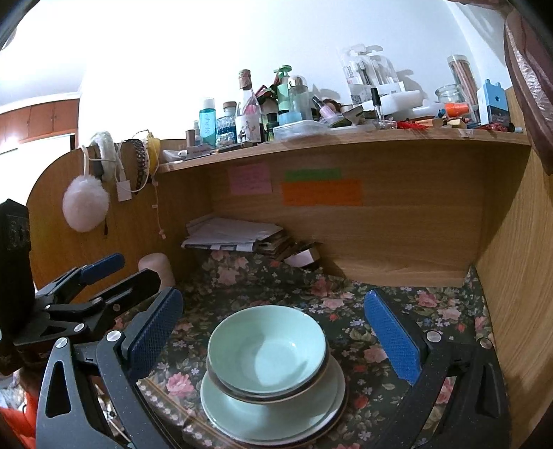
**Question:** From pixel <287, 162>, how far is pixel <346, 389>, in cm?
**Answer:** 51.2 cm

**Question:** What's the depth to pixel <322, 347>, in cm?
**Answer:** 22.6 cm

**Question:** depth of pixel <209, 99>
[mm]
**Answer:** 477 mm

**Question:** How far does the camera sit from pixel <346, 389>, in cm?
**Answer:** 22.7 cm

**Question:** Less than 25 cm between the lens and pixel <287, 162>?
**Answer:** nope

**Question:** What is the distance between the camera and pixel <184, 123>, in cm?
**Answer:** 69.0 cm

